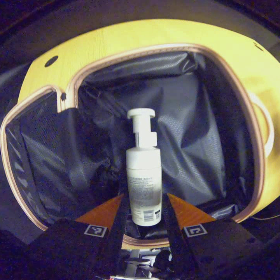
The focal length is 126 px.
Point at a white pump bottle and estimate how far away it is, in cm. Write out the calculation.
Position in the image: (143, 171)
Opposite edges: (127, 168), (161, 166)
Apparent span = √((161 - 127)² + (168 - 166)²) = 34 px
Real span ≈ 3.5 cm
Distance from the camera = focal length · real span / apparent span = 126 · 3.5 / 34 = 13.0 cm
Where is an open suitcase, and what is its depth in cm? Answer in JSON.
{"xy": [246, 116], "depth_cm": 12.8}
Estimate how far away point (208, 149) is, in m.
0.183
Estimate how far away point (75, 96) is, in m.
0.140
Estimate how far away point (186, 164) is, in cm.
18.7
